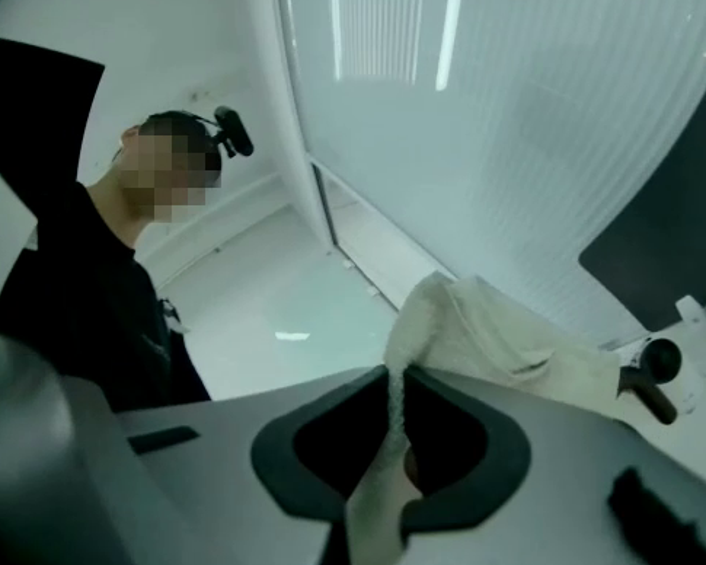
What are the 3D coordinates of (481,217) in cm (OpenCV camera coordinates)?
(32.7, -16.6, 48.9)

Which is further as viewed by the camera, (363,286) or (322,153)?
(363,286)

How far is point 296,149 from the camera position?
130.5cm

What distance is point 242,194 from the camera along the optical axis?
2.328m

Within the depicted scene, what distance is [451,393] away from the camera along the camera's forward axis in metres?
0.072

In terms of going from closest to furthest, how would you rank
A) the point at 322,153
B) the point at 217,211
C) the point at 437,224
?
1. the point at 437,224
2. the point at 322,153
3. the point at 217,211

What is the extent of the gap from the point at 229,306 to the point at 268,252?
665 millimetres

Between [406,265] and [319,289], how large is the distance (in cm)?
77.9

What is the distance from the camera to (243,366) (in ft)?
5.914

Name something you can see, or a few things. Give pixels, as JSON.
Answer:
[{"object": "cloth", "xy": [501, 334]}]

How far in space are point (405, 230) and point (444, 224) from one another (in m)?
0.237

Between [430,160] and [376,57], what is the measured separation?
336 millimetres

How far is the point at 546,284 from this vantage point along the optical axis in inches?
16.28

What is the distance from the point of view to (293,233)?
2336mm

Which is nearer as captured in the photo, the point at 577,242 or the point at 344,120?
the point at 577,242

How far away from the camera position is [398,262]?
1.774 metres

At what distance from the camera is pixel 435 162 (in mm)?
504

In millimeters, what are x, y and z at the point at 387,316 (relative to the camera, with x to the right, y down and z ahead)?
(264, 266, 1675)
